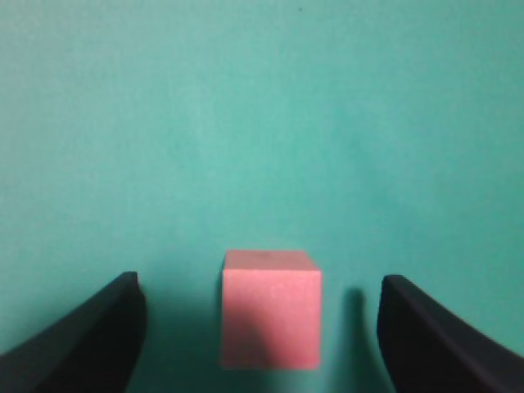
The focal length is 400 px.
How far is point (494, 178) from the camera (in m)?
0.154
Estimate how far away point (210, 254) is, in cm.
14.8
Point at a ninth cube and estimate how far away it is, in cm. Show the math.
Pixel: (270, 309)
Endpoints: (222, 309), (321, 309)
Size in the image = 321 − 222 = 99 px
Actual size ≈ 3.0 cm
Depth = focal length × actual size ÷ size in the image = 400 × 3.0 ÷ 99 = 12.1 cm
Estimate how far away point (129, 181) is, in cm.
14.6
